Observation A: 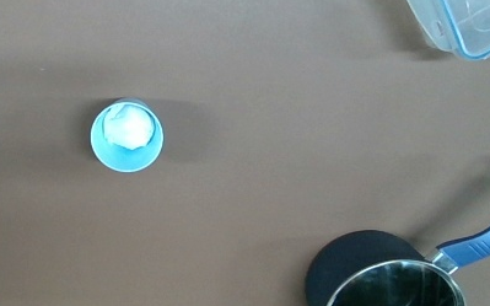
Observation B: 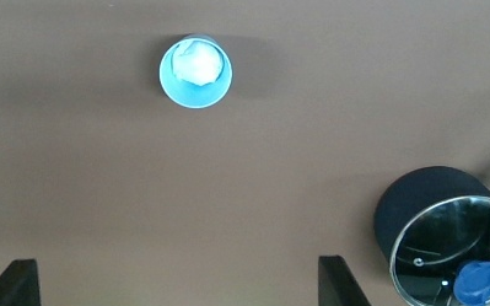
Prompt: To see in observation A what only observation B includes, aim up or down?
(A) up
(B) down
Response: (B)

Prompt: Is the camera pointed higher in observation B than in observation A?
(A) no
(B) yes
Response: (A)

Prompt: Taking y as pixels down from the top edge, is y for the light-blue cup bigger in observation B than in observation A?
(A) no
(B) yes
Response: (A)

